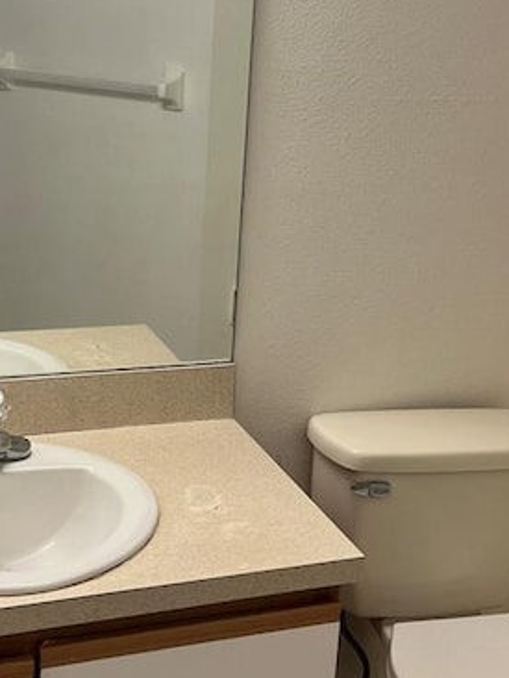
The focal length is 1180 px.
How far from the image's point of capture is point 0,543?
172 centimetres

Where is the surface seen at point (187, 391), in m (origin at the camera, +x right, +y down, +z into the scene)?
(-0.11, 0.09, 1.96)

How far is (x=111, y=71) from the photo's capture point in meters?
1.80

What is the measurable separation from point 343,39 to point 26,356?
28.1 inches

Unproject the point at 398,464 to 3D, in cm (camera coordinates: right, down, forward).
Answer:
(24, 20, 195)

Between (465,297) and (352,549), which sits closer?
(352,549)

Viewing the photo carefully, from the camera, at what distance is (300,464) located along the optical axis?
2113mm

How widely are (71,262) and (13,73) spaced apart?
30cm

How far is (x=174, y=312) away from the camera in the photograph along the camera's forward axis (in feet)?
6.36

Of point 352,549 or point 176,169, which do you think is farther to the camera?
point 176,169

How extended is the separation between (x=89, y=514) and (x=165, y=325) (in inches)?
14.4

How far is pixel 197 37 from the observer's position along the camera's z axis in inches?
71.9

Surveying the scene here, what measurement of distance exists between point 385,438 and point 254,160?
0.51m

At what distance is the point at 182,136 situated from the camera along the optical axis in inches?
73.6

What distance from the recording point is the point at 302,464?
6.94ft

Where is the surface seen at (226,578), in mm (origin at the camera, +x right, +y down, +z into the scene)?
(-35, 301, 1505)

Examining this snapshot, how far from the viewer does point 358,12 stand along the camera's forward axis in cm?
188

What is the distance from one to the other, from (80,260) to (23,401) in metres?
0.24

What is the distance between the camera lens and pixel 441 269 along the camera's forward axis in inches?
82.1

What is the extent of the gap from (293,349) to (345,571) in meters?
0.55
